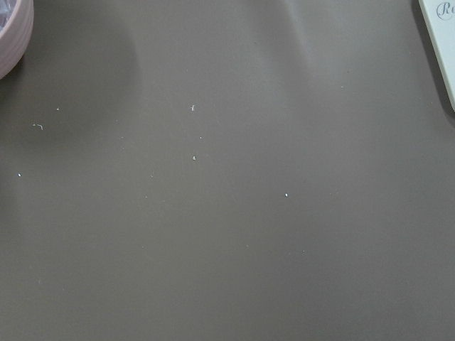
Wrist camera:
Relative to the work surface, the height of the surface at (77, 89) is 0 cm.
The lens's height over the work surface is 36 cm.
